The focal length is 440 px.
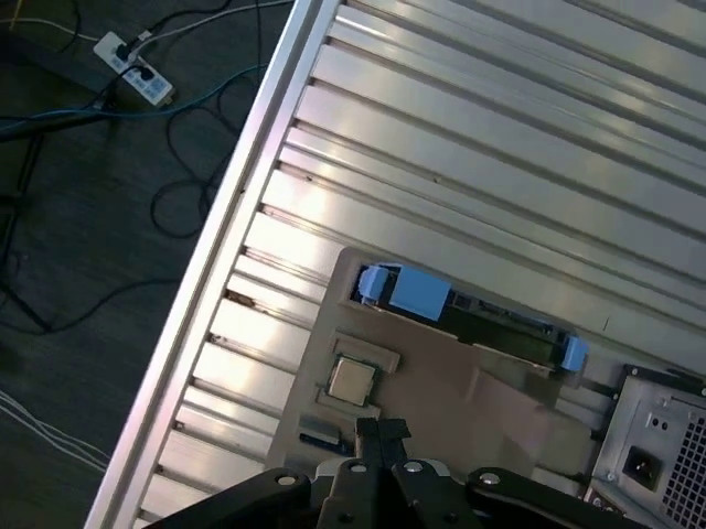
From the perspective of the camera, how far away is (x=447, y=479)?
10.9 cm

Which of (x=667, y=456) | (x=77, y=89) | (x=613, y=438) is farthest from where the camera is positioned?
(x=77, y=89)

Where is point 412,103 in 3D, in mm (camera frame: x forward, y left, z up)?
(384, -53, 148)

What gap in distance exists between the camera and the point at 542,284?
38.2 cm

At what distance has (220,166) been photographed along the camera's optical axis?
3.990 ft

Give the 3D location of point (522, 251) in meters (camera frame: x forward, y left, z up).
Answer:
(0.382, -0.150, 0.017)

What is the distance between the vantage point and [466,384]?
36.9cm

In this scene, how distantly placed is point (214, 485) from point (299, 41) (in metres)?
0.392

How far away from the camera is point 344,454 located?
346 millimetres

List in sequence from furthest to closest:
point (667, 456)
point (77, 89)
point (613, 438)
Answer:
point (77, 89) → point (613, 438) → point (667, 456)

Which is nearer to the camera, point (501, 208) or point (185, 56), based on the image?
point (501, 208)

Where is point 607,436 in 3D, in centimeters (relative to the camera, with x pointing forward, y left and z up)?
(37.1, -21.9, -14.3)

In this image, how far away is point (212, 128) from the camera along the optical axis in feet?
3.999

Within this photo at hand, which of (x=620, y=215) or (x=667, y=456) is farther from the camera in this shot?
(x=620, y=215)

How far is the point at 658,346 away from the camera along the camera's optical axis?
383 millimetres

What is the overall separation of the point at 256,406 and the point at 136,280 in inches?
38.33

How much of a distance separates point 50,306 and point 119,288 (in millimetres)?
197

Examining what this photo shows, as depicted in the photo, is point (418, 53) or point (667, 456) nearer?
point (667, 456)

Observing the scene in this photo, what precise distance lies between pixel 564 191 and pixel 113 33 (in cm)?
131.2

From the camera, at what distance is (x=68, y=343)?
1189 mm

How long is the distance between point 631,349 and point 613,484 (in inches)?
4.49

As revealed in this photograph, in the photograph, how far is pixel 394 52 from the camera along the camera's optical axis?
385 millimetres

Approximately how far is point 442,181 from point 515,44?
0.141 metres
